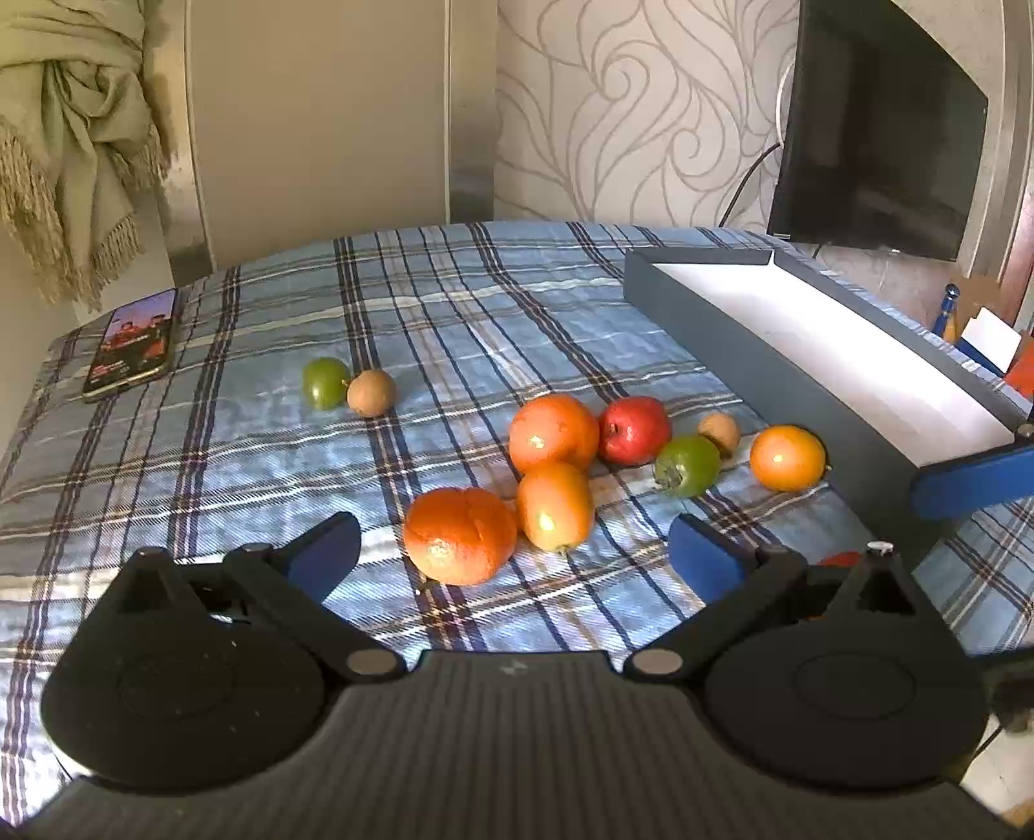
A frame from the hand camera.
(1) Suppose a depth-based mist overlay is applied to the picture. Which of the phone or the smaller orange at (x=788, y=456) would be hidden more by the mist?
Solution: The phone
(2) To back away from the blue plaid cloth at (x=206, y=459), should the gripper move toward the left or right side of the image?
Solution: Right
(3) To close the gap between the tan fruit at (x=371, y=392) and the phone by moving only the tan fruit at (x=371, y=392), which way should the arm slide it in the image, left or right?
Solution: Left
